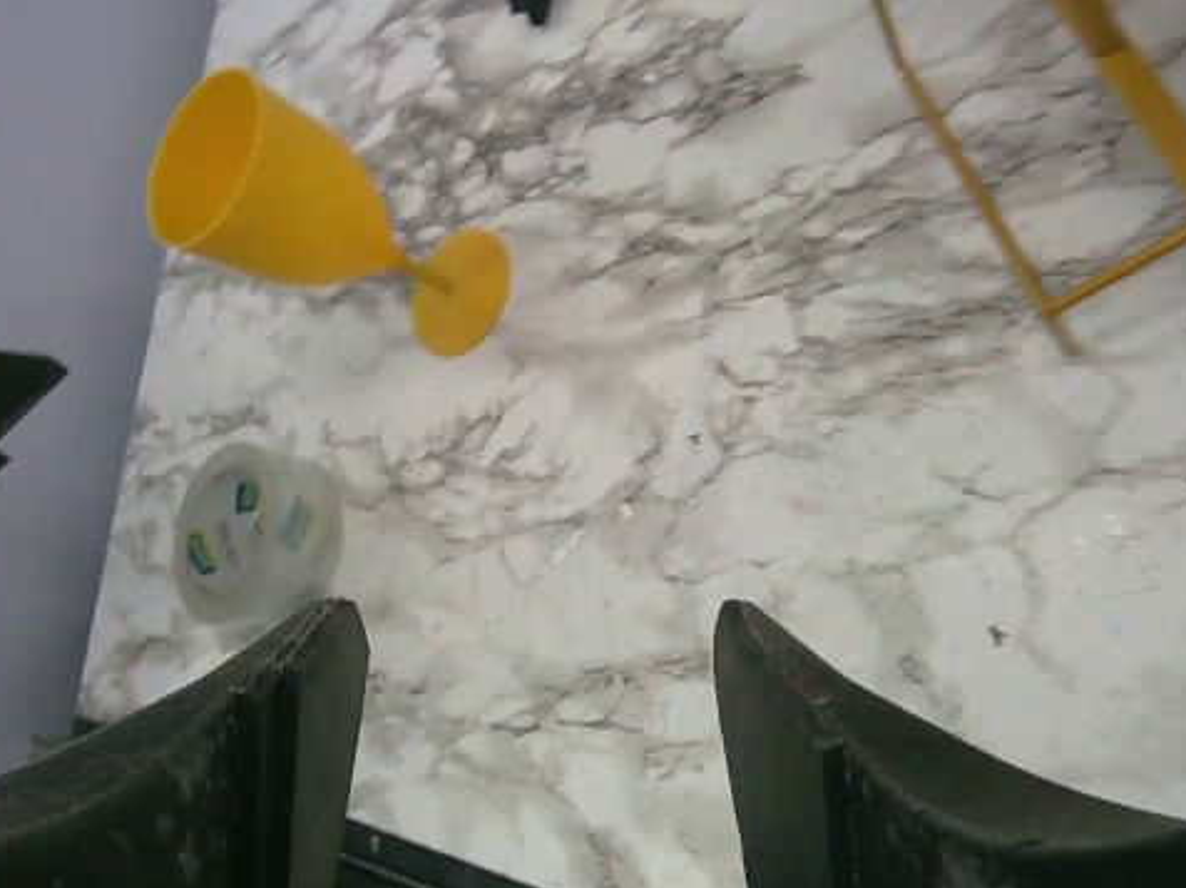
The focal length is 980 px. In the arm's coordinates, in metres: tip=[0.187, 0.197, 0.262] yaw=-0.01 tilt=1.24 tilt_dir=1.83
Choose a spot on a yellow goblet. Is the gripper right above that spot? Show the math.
Yellow goblet: at (257, 190)
Spot straight below the gripper: (1005, 710)
Error right in the image ≈ -0.222 m
Error up in the image ≈ 0.216 m
Image right, in the arm's axes = (cos(yaw), sin(yaw)) = (cos(-0.01), sin(-0.01)) = (1.000, -0.010)
Image up, in the arm's axes = (-sin(yaw), cos(yaw)) = (0.010, 1.000)
Move = error right · image right + error up · image up = -0.222 · (1.000, -0.010) + 0.216 · (0.010, 1.000) = (-0.220, 0.218) m
New position = tip + move = (0.187, 0.197) + (-0.220, 0.218) = (-0.033, 0.415) m
Length of the move = √((-0.220)² + 0.218²) = 0.310 m
Lined up (within 0.02 m)? 0.310 ≥ 0.02, so no
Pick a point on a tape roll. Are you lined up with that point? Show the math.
Tape roll: at (279, 501)
Spot straight below the gripper: (1005, 710)
Error right in the image ≈ -0.362 m
Error up in the image ≈ 0.133 m
Image right, in the arm's axes = (cos(yaw), sin(yaw)) = (cos(-0.01), sin(-0.01)) = (1.000, -0.010)
Image up, in the arm's axes = (-sin(yaw), cos(yaw)) = (0.010, 1.000)
Move = error right · image right + error up · image up = -0.362 · (1.000, -0.010) + 0.133 · (0.010, 1.000) = (-0.361, 0.137) m
New position = tip + move = (0.187, 0.197) + (-0.361, 0.137) = (-0.174, 0.334) m
Length of the move = √((-0.361)² + 0.137²) = 0.386 m
Lined up (within 0.02 m)? 0.386 ≥ 0.02, so no
